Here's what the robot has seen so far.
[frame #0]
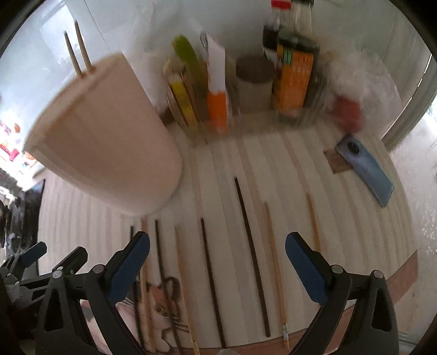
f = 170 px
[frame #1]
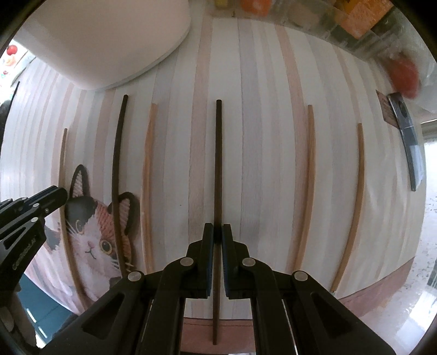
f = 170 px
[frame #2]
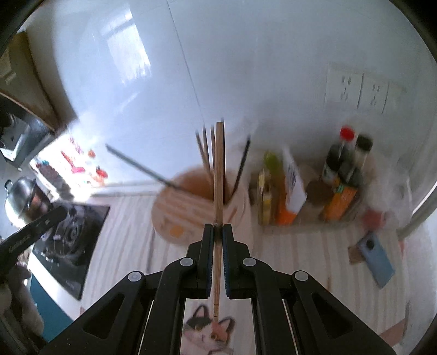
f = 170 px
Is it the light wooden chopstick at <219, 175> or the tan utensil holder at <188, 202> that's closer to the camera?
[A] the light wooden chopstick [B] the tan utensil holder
[A]
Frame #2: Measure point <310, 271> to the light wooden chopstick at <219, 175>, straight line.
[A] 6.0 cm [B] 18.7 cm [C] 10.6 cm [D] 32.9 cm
[D]
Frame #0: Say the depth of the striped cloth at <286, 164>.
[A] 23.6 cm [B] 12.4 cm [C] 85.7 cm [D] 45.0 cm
[A]
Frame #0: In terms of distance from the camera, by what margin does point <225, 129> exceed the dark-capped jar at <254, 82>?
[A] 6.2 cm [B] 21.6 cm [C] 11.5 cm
[A]
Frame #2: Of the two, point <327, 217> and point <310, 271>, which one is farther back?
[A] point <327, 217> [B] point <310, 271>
[A]
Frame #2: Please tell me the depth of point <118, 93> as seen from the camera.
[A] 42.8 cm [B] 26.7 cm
[B]
